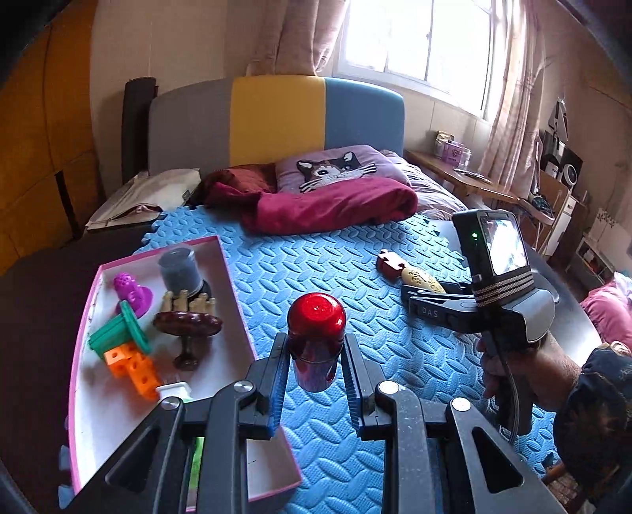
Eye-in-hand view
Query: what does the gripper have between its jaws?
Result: it has a shiny red-topped, rounded object between its jaws.
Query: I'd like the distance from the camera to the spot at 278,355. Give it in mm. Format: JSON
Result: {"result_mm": 97}
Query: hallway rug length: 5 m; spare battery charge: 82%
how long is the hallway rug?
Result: the hallway rug is 5 m long.
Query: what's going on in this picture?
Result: a gripper is over a bed covered with a blue textured mat, with a tray of colorful items on the left and a person's hand holding another handheld device on the right.
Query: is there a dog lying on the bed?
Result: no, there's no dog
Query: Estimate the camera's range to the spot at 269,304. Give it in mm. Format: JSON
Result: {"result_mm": 266}
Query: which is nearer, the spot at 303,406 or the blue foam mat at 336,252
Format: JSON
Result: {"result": "spot at 303,406"}
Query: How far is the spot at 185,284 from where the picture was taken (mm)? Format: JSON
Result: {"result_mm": 218}
